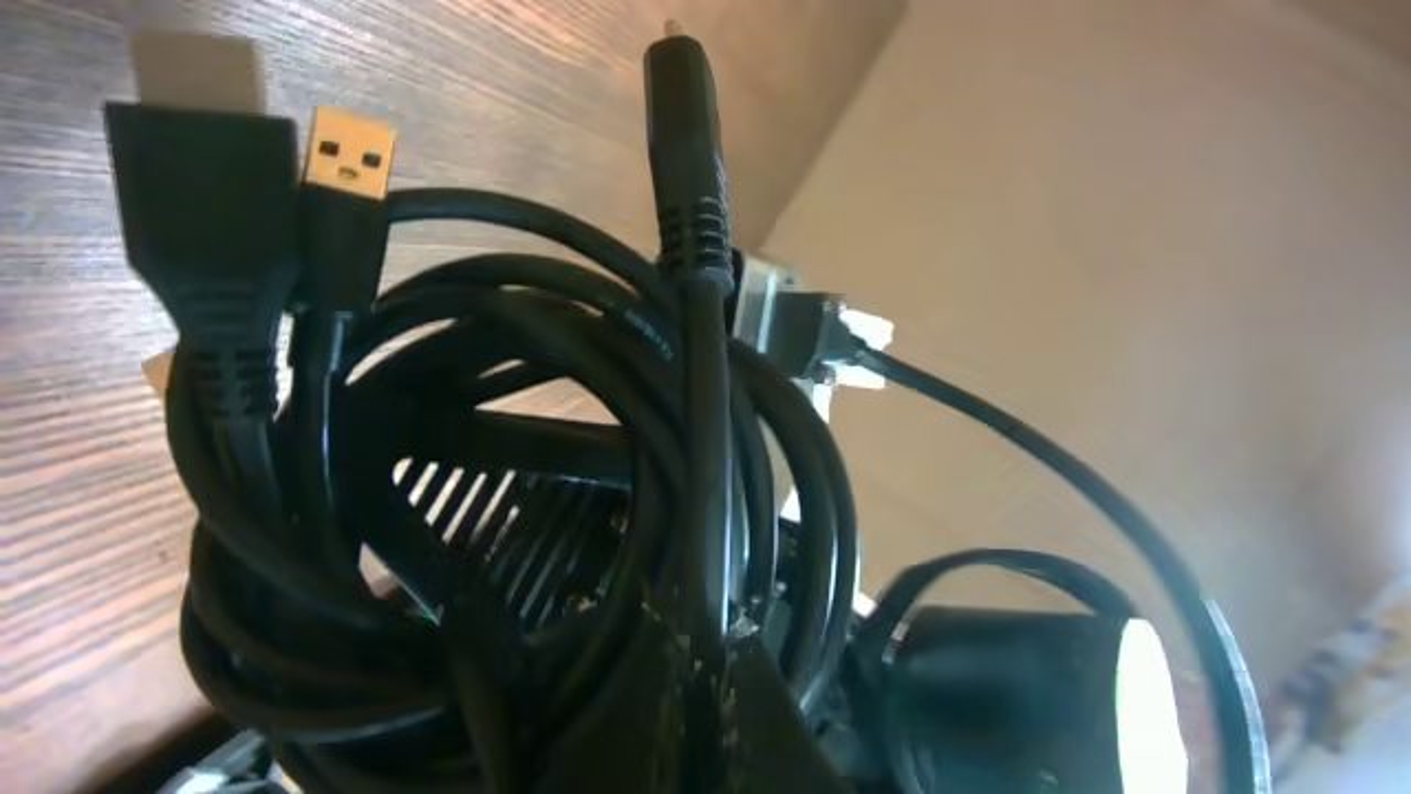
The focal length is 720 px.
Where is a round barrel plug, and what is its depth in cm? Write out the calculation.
Location: (684, 111)
Opposite edges: (650, 171), (720, 163)
Size in pixels = √((720 - 650)² + (171 - 163)²) = 70 px
Real size ≈ 1.1 cm
Depth = focal length × real size / size in pixels = 720 × 1.1 / 70 = 11.3 cm
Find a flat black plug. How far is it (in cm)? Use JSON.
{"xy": [195, 179], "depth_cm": 9.9}
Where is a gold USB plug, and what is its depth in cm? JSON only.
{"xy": [353, 153], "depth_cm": 11.2}
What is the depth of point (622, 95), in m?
0.334
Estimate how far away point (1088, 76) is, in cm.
73.7
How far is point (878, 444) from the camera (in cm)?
87.9
